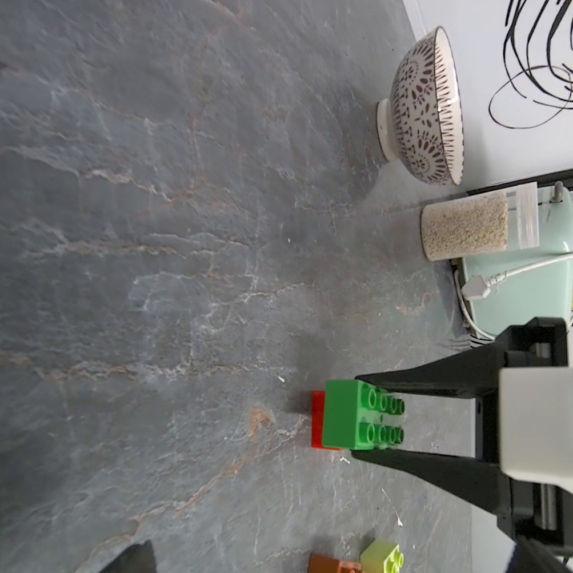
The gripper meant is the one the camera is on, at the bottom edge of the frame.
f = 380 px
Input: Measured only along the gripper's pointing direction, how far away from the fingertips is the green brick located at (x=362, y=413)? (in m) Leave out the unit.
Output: 0.09
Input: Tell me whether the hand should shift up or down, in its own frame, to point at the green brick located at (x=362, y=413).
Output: down
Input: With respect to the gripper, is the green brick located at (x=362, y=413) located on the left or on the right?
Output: right
